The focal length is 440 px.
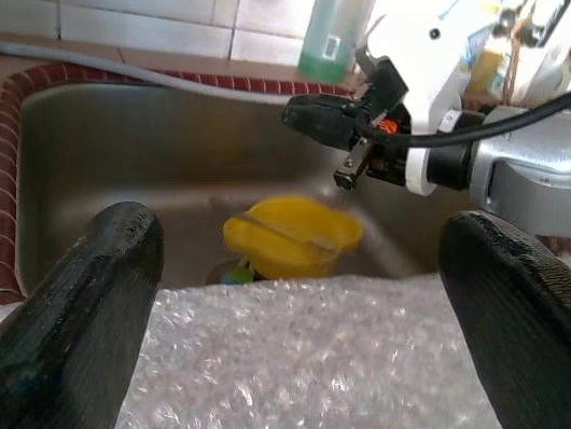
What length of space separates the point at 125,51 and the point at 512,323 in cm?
49.0

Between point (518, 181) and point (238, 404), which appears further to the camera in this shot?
point (518, 181)

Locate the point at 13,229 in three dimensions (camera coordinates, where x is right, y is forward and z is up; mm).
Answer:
(-143, 220, -8)

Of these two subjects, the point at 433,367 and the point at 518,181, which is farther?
the point at 518,181

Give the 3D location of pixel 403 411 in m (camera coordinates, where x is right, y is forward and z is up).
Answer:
(0.040, 0.150, -0.068)

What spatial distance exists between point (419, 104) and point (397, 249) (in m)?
0.325

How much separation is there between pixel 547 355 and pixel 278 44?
55.8cm

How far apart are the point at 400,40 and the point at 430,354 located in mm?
155

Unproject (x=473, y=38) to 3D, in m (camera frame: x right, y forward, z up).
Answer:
(0.253, 0.586, 0.238)

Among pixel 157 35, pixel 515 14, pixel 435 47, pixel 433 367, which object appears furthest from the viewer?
pixel 515 14

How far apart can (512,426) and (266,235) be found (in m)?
0.369

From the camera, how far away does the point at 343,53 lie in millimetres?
540

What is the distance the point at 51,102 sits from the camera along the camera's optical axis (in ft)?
1.207

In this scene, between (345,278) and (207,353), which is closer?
(207,353)

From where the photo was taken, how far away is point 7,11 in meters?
0.410

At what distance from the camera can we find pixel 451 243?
98mm

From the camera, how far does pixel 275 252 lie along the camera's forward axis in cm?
42.6

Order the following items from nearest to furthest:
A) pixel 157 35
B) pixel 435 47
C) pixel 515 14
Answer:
1. pixel 435 47
2. pixel 157 35
3. pixel 515 14

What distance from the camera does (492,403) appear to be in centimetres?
8.3

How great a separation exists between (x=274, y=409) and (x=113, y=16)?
0.460 meters

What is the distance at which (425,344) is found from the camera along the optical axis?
0.562 feet

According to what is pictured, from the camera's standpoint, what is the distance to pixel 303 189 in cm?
58.3

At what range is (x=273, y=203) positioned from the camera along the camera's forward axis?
0.476 metres
